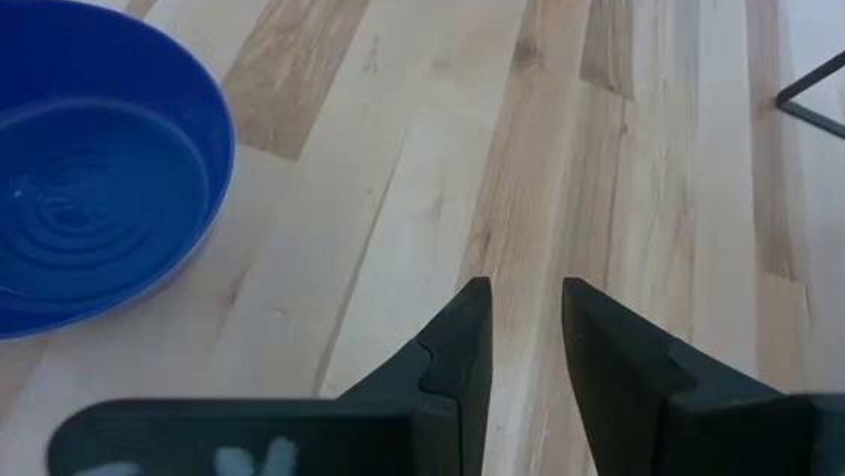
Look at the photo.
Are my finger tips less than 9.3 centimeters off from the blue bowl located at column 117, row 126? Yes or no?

no

